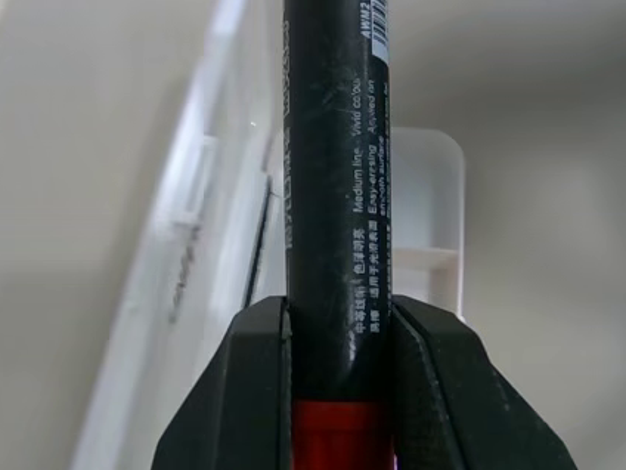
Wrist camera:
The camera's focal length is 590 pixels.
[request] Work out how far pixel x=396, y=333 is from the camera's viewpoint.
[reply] 8.7 cm
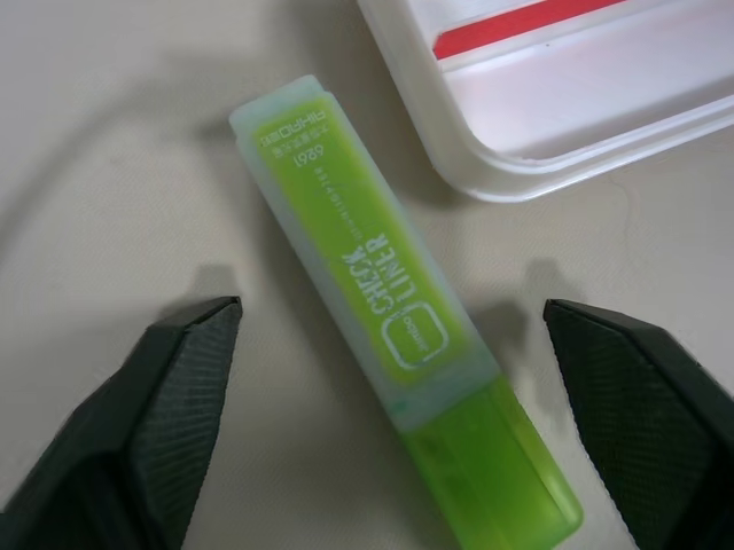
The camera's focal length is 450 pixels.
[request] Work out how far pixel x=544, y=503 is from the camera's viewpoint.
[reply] 8.4 cm
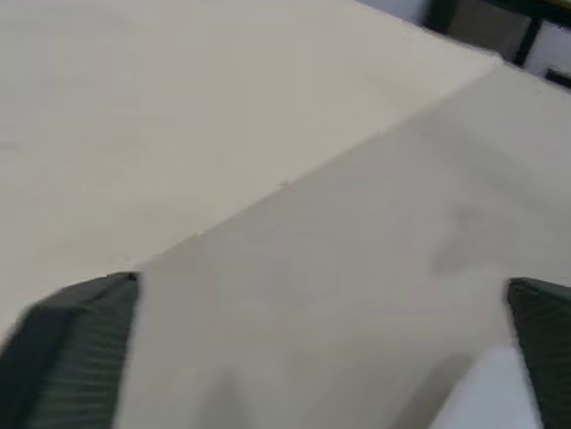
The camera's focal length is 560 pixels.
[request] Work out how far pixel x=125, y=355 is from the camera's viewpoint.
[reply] 9.2 cm
